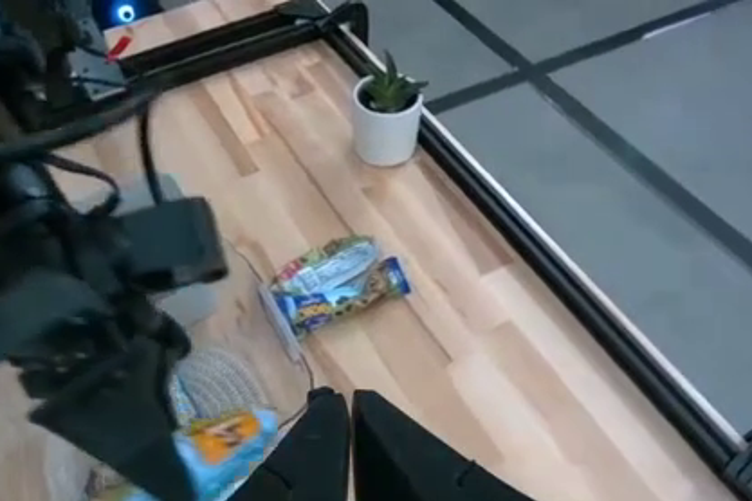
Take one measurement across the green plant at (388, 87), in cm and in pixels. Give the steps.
Physical size ~ 5.2 cm
Endpoints: (372, 75), (409, 103)
Apparent size = sqrt((409 - 372)**2 + (103 - 75)**2) = 46 px
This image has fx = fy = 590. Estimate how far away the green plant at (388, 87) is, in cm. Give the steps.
Distance from the camera = focal length * physical size / apparent size = 590 * 5.2 / 46 = 66.7 cm
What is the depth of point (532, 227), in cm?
60.3
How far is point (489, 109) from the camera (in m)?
2.01
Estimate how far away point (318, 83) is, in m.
0.77
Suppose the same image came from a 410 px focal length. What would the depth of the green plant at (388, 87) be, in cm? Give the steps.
Distance from the camera = focal length * physical size / apparent size = 410 * 5.2 / 46 = 46.3 cm
